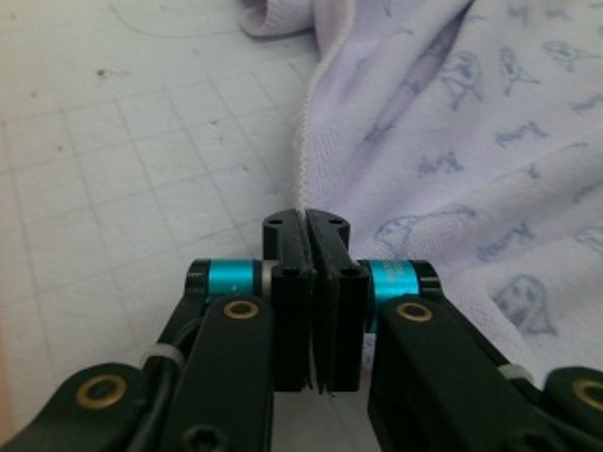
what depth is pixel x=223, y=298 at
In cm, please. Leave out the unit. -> 7.1
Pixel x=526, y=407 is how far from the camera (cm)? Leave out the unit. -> 5.4
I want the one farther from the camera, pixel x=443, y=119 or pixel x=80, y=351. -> pixel x=443, y=119
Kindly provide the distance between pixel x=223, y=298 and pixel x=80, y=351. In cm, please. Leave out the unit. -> 5.2
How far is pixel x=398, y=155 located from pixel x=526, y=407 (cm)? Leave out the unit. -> 9.6
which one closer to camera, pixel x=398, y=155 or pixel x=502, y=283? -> pixel x=502, y=283
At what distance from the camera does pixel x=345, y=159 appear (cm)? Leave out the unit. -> 13.4
